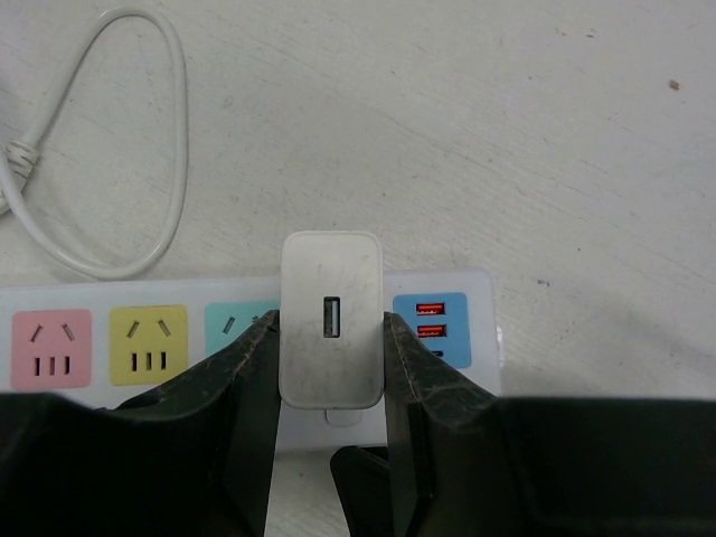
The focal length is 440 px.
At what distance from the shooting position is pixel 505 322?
0.231 metres

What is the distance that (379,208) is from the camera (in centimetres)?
23.5

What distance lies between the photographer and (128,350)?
0.631 feet

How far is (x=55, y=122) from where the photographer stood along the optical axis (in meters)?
0.233

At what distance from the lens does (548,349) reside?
0.231 metres

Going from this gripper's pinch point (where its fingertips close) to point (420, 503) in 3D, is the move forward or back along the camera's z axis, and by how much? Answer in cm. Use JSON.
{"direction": "back", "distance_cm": 8.1}

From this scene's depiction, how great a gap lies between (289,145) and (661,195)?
20.8cm

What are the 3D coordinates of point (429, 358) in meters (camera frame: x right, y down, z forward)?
(0.018, 0.019, 0.099)

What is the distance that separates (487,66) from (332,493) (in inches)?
9.61

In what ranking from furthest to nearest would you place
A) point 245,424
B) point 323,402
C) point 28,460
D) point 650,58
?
point 650,58
point 323,402
point 245,424
point 28,460

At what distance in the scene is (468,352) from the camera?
0.198 m

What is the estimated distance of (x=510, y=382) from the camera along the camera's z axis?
0.748ft

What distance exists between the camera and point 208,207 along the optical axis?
23.1 cm

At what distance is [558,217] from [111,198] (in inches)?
9.44

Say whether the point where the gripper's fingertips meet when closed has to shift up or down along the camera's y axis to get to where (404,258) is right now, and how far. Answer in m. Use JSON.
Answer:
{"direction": "up", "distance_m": 0.024}

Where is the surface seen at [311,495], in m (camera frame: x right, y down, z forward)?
(-0.019, 0.111, 0.218)

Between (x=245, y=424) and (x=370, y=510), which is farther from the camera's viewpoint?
(x=370, y=510)

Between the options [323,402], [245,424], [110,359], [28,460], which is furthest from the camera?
[110,359]

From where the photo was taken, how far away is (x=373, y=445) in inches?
7.67

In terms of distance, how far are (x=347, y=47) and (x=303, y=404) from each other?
0.199 m

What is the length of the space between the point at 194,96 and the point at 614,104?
0.235 metres

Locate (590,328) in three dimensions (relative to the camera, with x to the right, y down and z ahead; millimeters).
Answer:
(128, 30, 233)

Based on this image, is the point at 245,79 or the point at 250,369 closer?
the point at 250,369

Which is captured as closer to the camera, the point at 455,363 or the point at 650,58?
the point at 455,363

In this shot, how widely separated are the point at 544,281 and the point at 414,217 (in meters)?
0.078

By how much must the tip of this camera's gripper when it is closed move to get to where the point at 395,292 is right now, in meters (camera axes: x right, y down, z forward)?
(0.026, -0.008, 0.050)

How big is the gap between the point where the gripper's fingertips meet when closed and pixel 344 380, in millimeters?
21
